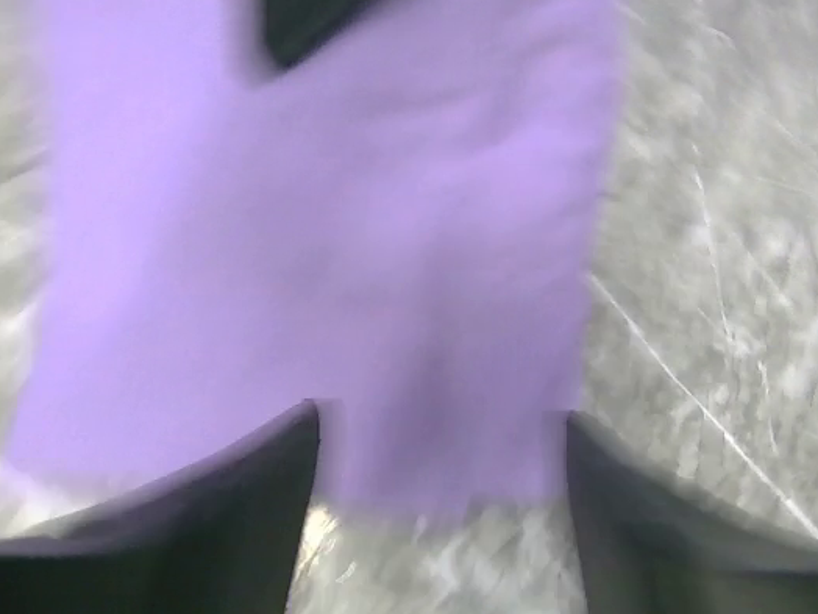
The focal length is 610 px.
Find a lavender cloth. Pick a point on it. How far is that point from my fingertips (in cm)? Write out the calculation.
Where the fingertips would meet: pixel (440, 422), depth ≈ 14.9 cm
Lavender cloth: pixel (353, 228), depth ≈ 28.4 cm
Ahead = object depth - fingertip depth = 28.4 - 14.9 = 13.5 cm
Right of the fingertips ≈ -4.6 cm
Down from the fingertips ≈ -7.4 cm
Total distance = √(ahead² + right² + down²) = √(13.5² + (-4.6)² + (-7.4)²) = 16.1 cm
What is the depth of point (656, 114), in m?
0.32
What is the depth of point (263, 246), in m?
0.28
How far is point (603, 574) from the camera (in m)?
0.11
